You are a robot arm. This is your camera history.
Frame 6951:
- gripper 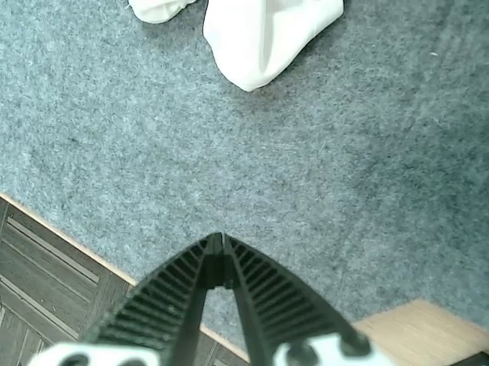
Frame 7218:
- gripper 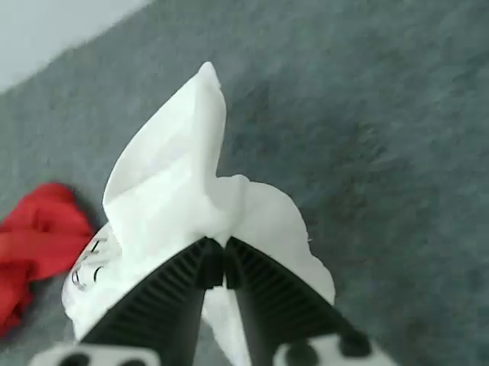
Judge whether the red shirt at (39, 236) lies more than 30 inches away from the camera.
No.
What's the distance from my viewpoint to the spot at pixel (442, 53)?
12.5 inches.
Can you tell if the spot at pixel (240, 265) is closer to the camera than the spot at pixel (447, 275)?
Yes.
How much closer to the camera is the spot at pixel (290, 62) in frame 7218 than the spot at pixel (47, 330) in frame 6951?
35.8 inches.
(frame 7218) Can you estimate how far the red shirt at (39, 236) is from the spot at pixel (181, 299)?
11.2 inches.
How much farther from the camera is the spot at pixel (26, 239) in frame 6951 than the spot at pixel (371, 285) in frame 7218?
39.1 inches.
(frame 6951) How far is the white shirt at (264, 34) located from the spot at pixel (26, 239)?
54.6 inches.
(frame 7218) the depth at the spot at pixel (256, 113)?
13.8 inches.
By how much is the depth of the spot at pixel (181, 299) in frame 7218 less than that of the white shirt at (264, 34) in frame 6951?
3.9 inches.
